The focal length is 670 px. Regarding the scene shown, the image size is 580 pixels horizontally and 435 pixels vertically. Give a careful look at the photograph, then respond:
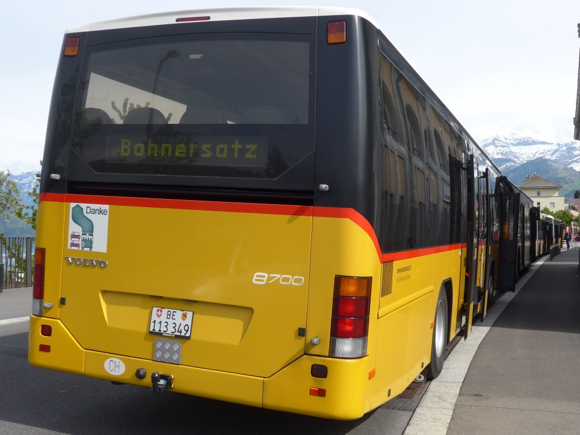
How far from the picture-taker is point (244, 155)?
4.40 m

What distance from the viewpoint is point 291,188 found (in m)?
4.29

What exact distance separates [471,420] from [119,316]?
10.2 ft

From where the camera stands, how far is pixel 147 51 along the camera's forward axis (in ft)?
15.8

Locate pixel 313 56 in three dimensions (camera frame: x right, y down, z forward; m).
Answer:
(0.15, -1.05, 4.36)

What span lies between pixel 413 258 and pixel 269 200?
5.39 feet

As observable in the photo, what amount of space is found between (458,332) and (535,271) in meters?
20.4

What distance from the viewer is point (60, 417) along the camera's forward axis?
5391 mm

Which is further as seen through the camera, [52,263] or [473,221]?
[473,221]

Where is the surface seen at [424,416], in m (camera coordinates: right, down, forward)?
(1.17, 1.73, 5.80)

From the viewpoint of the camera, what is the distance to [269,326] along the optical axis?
4.34 meters

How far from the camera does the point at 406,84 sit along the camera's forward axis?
212 inches

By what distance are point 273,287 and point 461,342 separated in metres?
6.13

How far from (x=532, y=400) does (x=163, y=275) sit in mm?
3935

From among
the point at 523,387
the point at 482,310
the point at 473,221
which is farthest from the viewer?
the point at 482,310

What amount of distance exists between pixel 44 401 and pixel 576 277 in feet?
72.7

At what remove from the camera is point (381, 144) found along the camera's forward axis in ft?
14.6

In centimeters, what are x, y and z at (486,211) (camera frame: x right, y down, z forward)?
(321, -10, 1095)

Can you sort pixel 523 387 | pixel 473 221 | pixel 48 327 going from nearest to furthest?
pixel 48 327
pixel 523 387
pixel 473 221

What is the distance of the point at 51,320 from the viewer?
495 cm

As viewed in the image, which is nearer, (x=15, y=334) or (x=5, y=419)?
(x=5, y=419)

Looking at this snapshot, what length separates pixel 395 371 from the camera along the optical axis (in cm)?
503

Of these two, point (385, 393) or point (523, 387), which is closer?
point (385, 393)
